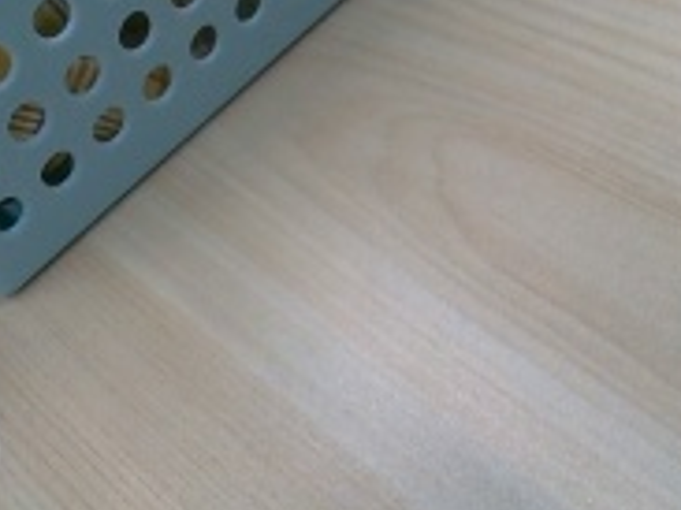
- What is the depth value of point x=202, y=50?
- Roughly 19.0 centimetres from the viewpoint.
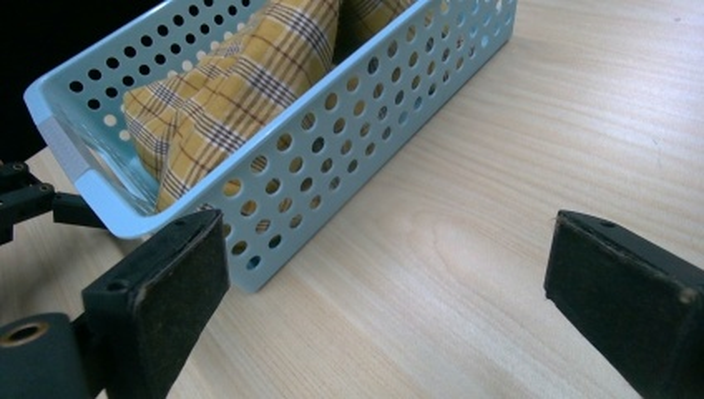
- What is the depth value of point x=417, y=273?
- Roughly 18.3 centimetres from the viewpoint.
